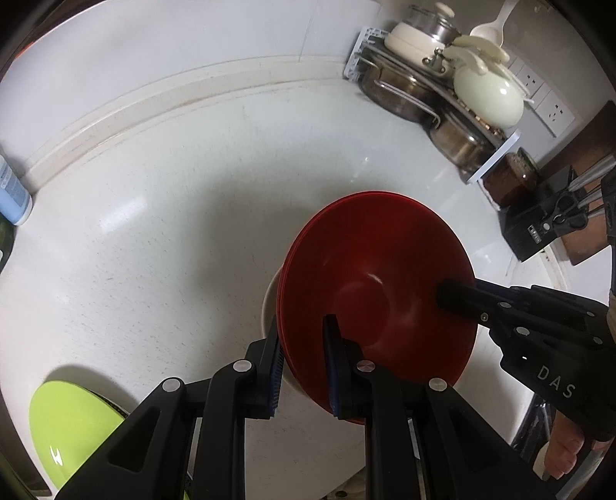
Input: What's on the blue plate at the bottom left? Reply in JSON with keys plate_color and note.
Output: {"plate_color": "green", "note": "The plate at the bottom left is lime green, not blue, and no food is visible on it."}
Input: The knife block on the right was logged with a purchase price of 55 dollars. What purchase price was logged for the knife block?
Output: 55 dollars
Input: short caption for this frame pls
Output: Robot gripper working at a kitchen counter
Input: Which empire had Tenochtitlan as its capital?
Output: Tenochtitlan was the capital of the Aztec Empire.
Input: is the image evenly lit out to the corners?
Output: No, the corners are darker than the middle of the frame.
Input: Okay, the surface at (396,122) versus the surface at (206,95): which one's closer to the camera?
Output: The surface at (206,95)
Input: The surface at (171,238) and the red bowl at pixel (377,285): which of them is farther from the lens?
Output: The surface at (171,238)
